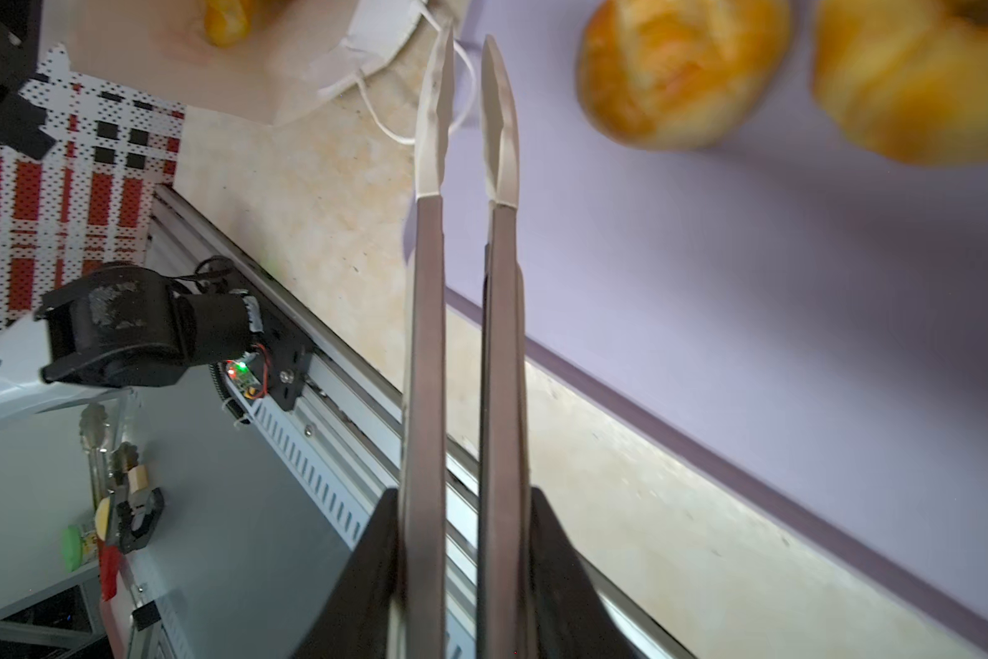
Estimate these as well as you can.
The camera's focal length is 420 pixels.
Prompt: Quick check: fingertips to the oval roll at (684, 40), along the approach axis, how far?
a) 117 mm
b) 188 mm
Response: a

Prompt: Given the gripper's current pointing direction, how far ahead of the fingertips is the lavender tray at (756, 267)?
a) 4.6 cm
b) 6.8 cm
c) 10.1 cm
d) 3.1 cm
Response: c

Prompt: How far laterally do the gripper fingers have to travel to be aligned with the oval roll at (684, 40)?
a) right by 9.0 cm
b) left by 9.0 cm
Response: a

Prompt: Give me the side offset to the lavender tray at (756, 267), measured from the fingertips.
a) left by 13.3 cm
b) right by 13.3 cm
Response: b

